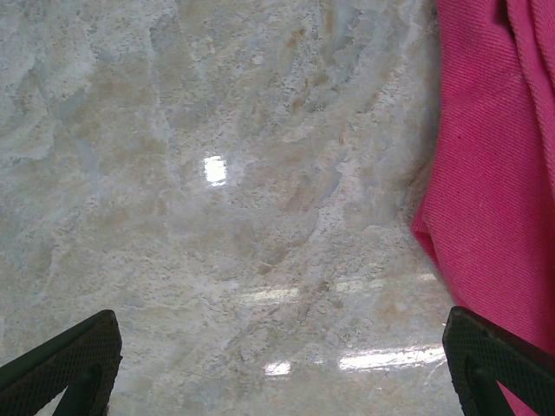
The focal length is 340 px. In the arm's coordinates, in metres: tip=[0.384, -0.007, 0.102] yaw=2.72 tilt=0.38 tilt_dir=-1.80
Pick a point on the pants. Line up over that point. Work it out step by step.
Pants: at (499, 173)
Going straight down, the gripper lands at: (294, 253)
Offset right in the picture: about 0.097 m
Offset up in the picture: about 0.043 m
Picture right, in the arm's axes = (cos(yaw), sin(yaw)) = (cos(2.72), sin(2.72)) = (-0.912, 0.409)
Picture up, in the arm's axes = (-sin(yaw), cos(yaw)) = (-0.409, -0.912)
Move = offset right * picture right + offset up * picture up = 0.097 * (-0.912, 0.409) + 0.043 * (-0.409, -0.912) = (-0.106, 0.000) m
Goal = tip + move = (0.384, -0.007) + (-0.106, 0.000) = (0.278, -0.007) m
Distance to move = sqrt((-0.106)^2 + 0.000^2) = 0.106 m
Lined up to begin with (within 0.02 m)? 0.106 >= 0.02, so no
